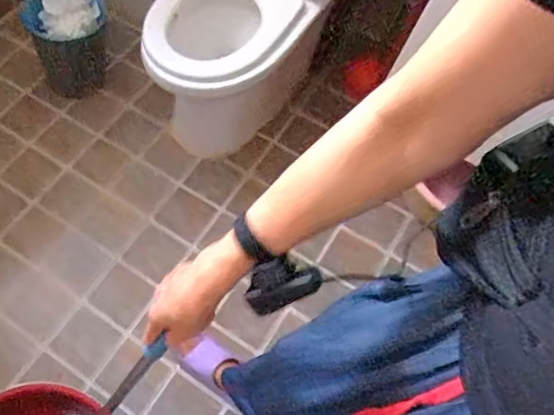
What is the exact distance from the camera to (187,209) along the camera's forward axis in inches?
53.67

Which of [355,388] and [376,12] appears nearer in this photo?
[355,388]

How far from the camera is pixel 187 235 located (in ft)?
4.36

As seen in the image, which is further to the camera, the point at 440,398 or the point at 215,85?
the point at 215,85

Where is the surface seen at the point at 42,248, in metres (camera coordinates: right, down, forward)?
(-0.626, 0.109, 1.273)

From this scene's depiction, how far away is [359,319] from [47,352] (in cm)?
81.5

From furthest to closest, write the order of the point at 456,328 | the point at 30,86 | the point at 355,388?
1. the point at 30,86
2. the point at 355,388
3. the point at 456,328

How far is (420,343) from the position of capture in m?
0.49

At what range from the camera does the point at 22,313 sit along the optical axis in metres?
1.18

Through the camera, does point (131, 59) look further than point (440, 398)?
Yes

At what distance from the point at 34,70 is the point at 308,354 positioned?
1303 millimetres

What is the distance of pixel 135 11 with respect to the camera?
1655 millimetres

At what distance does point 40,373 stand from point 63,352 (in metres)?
0.07

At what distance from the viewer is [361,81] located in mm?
1597

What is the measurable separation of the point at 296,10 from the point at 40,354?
39.01 inches

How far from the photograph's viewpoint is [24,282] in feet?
4.00

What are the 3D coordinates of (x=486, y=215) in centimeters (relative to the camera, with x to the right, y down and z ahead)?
(14.3, 0.8, 40.9)

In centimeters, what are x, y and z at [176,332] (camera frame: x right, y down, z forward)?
(-11.0, 13.7, 54.2)

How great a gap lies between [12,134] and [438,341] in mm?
1345

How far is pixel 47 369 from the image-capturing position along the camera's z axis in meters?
1.07

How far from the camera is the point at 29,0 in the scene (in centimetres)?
139.5

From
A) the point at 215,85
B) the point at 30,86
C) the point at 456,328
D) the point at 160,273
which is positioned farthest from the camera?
the point at 30,86

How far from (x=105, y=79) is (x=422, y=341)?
4.319ft
